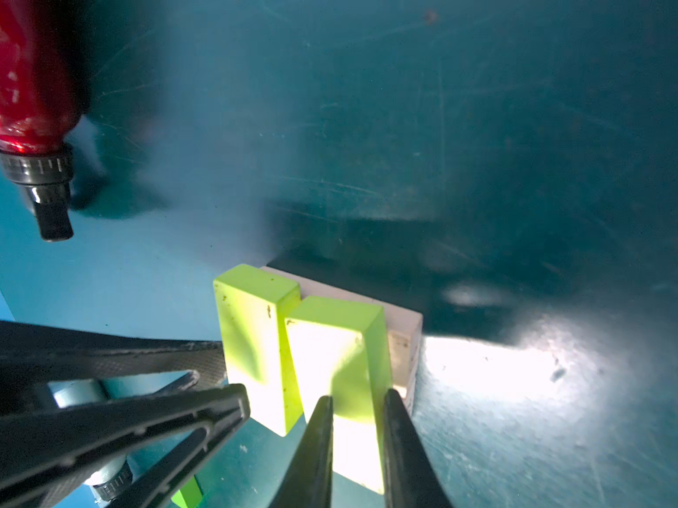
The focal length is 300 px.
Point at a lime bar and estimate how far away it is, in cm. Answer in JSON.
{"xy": [258, 296], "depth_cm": 10.0}
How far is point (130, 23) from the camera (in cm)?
13.0
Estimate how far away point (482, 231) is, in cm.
8.7
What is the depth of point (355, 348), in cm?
8.4
